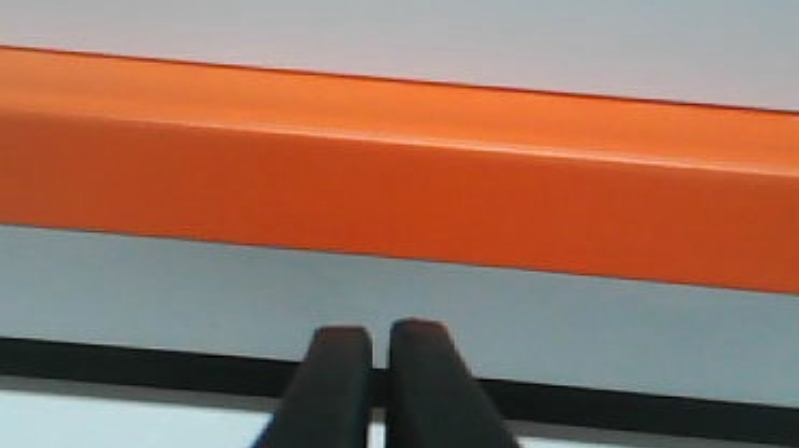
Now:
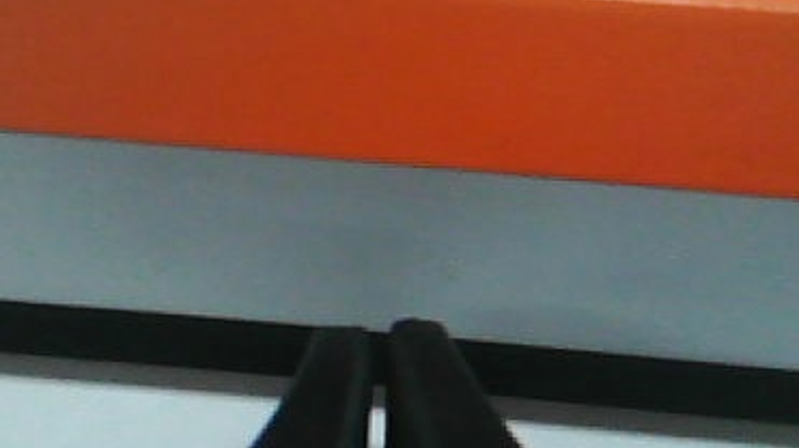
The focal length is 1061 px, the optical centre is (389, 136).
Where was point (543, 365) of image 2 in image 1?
[490, 395]
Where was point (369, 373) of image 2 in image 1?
on the gripper
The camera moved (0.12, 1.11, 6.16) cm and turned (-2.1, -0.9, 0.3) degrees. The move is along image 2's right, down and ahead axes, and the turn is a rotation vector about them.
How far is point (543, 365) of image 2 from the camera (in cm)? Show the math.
Match in image 1: (490, 395)
Lens distortion: small
Corrected for the turn = (490, 395) rotated by (2.1, 0.9, -0.3) degrees = (507, 354)
Parallax in x = 507 − 543 = -36 px
Pixels from centre = 507 − 389 = 118 px
Depth = (focal length × move right − pixels from centre × move ahead) ÷ parallax = (1061 × 0.12 − 118 × 6.16) ÷ (-36) = (127.32 − 726.88) ÷ (-36) = -599.56 ÷ (-36) = 16.7 cm
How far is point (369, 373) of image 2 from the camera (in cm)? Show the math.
Match in image 1: it moves with the camera, so can't triangulate
Estimated depth ≈ 10.5 cm
